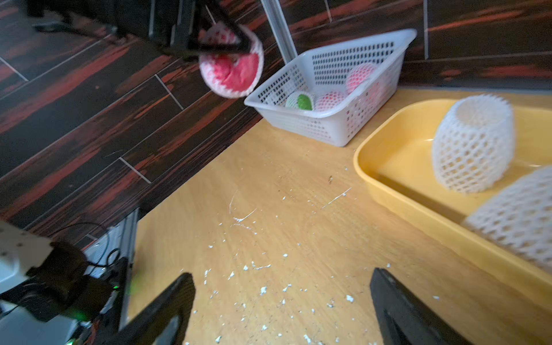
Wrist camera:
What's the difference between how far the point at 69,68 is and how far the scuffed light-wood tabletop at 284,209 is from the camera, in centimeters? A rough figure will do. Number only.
12

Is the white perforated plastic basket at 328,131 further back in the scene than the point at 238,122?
No.

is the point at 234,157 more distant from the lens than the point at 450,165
Yes.

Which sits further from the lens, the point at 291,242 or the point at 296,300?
point at 291,242

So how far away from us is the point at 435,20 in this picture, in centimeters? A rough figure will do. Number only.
35

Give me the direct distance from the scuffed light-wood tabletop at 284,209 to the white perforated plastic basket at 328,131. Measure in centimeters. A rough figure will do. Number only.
16

